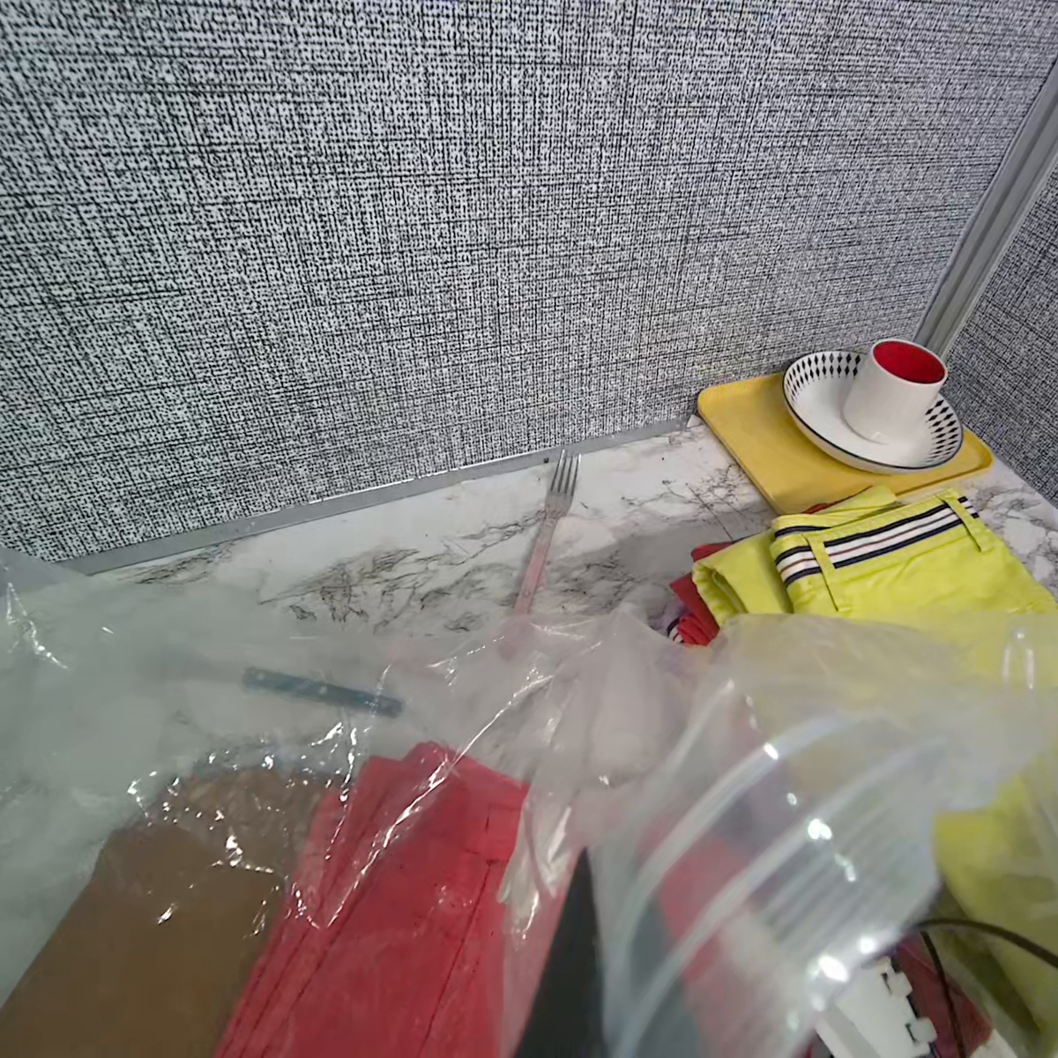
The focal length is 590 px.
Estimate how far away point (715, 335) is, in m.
0.65
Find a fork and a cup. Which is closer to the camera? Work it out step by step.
Fork: at (559, 497), depth ≈ 57.0 cm
Cup: at (900, 376), depth ≈ 66.2 cm
Compare the depths: 57.0 < 66.2
Closer to the camera: fork
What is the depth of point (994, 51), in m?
0.57
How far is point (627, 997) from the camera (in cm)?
6.6
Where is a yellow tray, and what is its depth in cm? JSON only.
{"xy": [800, 479], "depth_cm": 61.8}
